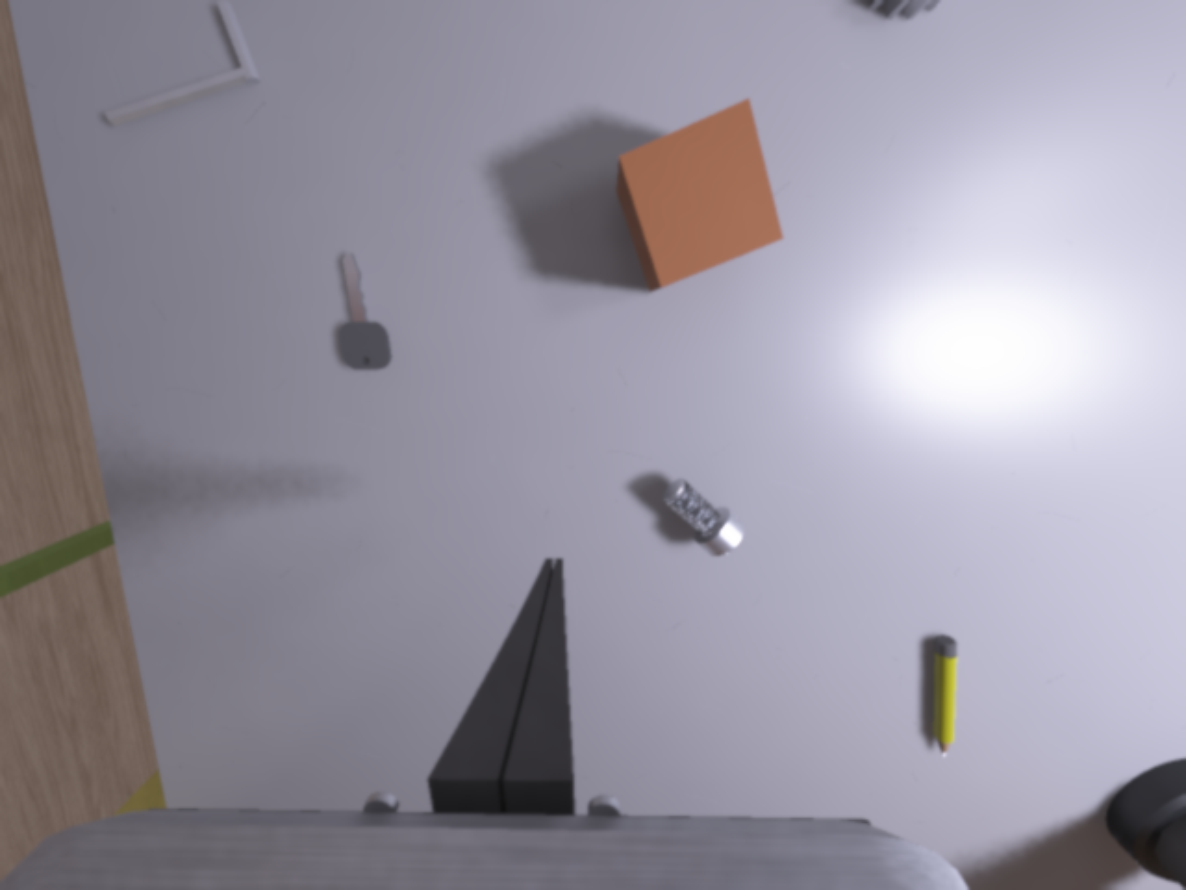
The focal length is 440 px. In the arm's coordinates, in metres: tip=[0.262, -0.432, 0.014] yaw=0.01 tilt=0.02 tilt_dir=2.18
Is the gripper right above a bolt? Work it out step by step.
Bolt: at (705, 518)
Where the gripper would land: (573, 473)
Offset right in the picture ~ 0.069 m
Offset up in the picture ~ -0.018 m
Picture right, in the arm's axes = (cos(yaw), sin(yaw)) = (cos(0.01), sin(0.01)) = (1.000, 0.010)
Picture up, in the arm's axes = (-sin(yaw), cos(yaw)) = (-0.010, 1.000)
Move = offset right * picture right + offset up * picture up = 0.069 * (1.000, 0.010) + (-0.018) * (-0.010, 1.000) = (0.069, -0.017) m
Goal = tip + move = (0.262, -0.432) + (0.069, -0.017) = (0.331, -0.449) m
Distance to move = sqrt(0.069**2 + (-0.017)**2) = 0.071 m
Lined up (within 0.02 m)? 0.071 >= 0.02, so no
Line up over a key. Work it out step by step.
Key: at (362, 330)
Where the gripper would land: (573, 473)
Offset right in the picture ~ -0.103 m
Offset up in the picture ~ 0.077 m
Picture right, in the arm's axes = (cos(yaw), sin(yaw)) = (cos(0.01), sin(0.01)) = (1.000, 0.010)
Picture up, in the arm's axes = (-sin(yaw), cos(yaw)) = (-0.010, 1.000)
Move = offset right * picture right + offset up * picture up = -0.103 * (1.000, 0.010) + 0.077 * (-0.010, 1.000) = (-0.104, 0.076) m
Goal = tip + move = (0.262, -0.432) + (-0.104, 0.076) = (0.158, -0.356) m
Distance to move = sqrt((-0.104)**2 + 0.076**2) = 0.129 m
Lined up already (within 0.02 m)? 0.129 >= 0.02, so no
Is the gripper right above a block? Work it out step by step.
Block: at (697, 197)
Where the gripper would land: (573, 473)
Offset right in the picture ~ 0.051 m
Offset up in the picture ~ 0.124 m
Picture right, in the arm's axes = (cos(yaw), sin(yaw)) = (cos(0.01), sin(0.01)) = (1.000, 0.010)
Picture up, in the arm's axes = (-sin(yaw), cos(yaw)) = (-0.010, 1.000)
Move = offset right * picture right + offset up * picture up = 0.051 * (1.000, 0.010) + 0.124 * (-0.010, 1.000) = (0.050, 0.125) m
Goal = tip + move = (0.262, -0.432) + (0.050, 0.125) = (0.312, -0.307) m
Distance to move = sqrt(0.050**2 + 0.125**2) = 0.135 m
Lined up (within 0.02 m)? 0.135 >= 0.02, so no
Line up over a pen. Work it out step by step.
Pen: at (944, 690)
Where the gripper would land: (573, 473)
Offset right in the picture ~ 0.221 m
Offset up in the picture ~ -0.135 m
Picture right, in the arm's axes = (cos(yaw), sin(yaw)) = (cos(0.01), sin(0.01)) = (1.000, 0.010)
Picture up, in the arm's axes = (-sin(yaw), cos(yaw)) = (-0.010, 1.000)
Move = offset right * picture right + offset up * picture up = 0.221 * (1.000, 0.010) + (-0.135) * (-0.010, 1.000) = (0.222, -0.133) m
Goal = tip + move = (0.262, -0.432) + (0.222, -0.133) = (0.484, -0.565) m
Distance to move = sqrt(0.222**2 + (-0.133)**2) = 0.259 m
Lined up already (within 0.02 m)? 0.259 >= 0.02, so no
